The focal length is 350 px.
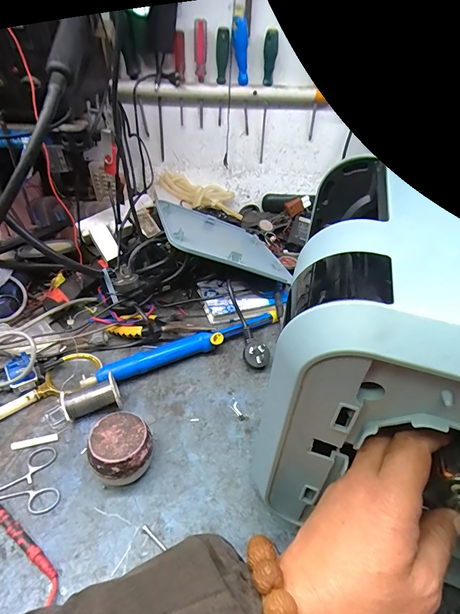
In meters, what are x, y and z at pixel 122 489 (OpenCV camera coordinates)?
(-0.112, 0.189, 0.360)

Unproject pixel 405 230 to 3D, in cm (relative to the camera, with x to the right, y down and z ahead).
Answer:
(12.4, -5.4, 24.5)

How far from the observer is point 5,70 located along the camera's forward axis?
1.382 ft

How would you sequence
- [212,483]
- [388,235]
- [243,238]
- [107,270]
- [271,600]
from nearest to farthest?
[271,600] < [388,235] < [212,483] < [107,270] < [243,238]

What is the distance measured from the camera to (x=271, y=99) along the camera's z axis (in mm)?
693

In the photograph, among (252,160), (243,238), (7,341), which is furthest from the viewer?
(252,160)

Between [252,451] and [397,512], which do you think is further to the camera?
[252,451]

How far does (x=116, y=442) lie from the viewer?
34.3 cm

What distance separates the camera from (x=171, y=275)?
1.846 ft

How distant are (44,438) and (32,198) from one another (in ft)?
1.691

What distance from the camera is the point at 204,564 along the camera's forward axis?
8.70 inches

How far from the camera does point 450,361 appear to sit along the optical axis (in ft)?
0.551

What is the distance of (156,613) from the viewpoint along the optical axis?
0.654ft

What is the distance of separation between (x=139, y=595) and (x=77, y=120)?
52.9cm

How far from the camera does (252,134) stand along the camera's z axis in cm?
74.4

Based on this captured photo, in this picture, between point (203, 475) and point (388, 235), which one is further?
point (203, 475)

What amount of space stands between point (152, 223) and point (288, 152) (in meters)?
0.355

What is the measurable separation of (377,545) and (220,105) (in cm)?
73.5

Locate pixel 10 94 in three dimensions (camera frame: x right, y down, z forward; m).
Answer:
(-0.257, -0.249, 0.409)

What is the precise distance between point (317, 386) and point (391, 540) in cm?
9.6

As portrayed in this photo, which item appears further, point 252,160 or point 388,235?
point 252,160

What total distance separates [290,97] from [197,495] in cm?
71.5

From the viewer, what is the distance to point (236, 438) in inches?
16.34
